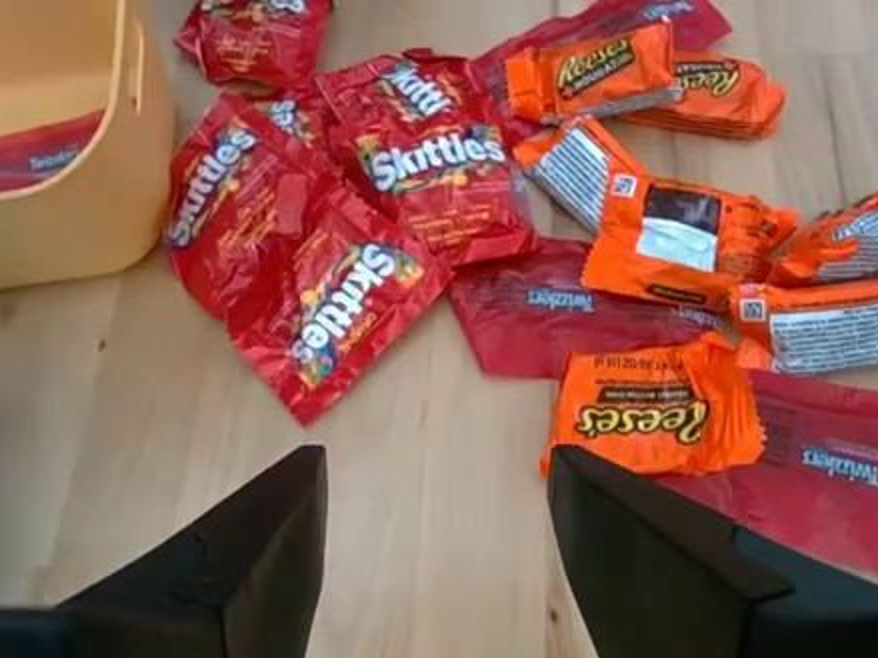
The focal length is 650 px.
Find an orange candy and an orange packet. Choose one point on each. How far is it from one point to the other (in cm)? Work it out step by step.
Orange candy: pixel (605, 77), depth ~ 27.2 cm
Orange packet: pixel (657, 409), depth ~ 22.8 cm
Gap across the image ~ 13.7 cm
Depth gap = 27.2 - 22.8 = 4.4 cm
Straight-line distance = sqrt(gap across the image**2 + depth gap**2) = sqrt(13.7**2 + 4.4**2) = 14.4 cm
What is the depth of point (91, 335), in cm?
28.1
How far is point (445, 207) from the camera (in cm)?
26.1
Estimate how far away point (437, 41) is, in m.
0.318
